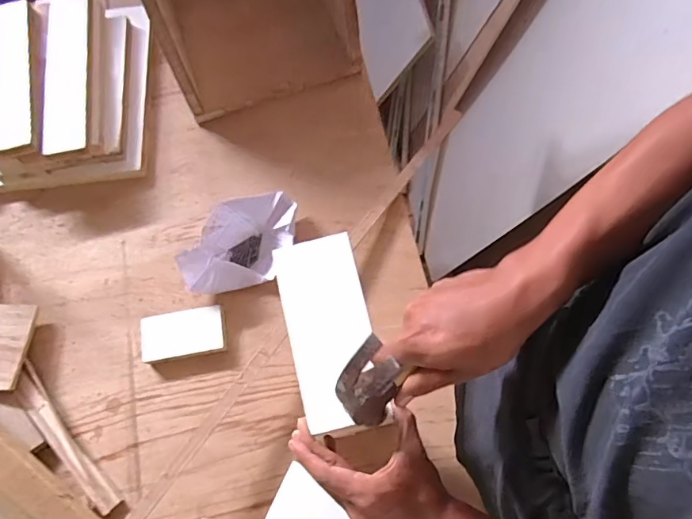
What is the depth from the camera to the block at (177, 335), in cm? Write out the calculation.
Edges: (140, 342), (223, 327)
Actual span parallel to the image plane ≈ 11.7 cm
Span in pixels = sqrt((223 - 140)^2 + (342 - 327)^2) = 84 px
Focal length ≈ 490 px
Distance from the camera = focal length * actual span / span in pixels = 490 * 11.7 / 84 = 68.2 cm
